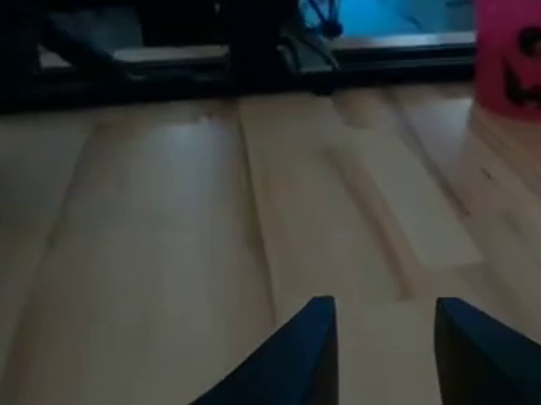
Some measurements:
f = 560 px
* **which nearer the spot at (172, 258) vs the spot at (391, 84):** the spot at (172, 258)
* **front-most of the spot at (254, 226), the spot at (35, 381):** the spot at (35, 381)
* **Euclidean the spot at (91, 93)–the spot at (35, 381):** 353 millimeters
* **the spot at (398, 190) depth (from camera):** 412 millimeters
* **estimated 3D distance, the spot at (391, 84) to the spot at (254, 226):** 298 millimeters
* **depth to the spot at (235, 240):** 369 millimeters
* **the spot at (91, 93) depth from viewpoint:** 569 millimeters
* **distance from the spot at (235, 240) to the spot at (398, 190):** 130 millimeters
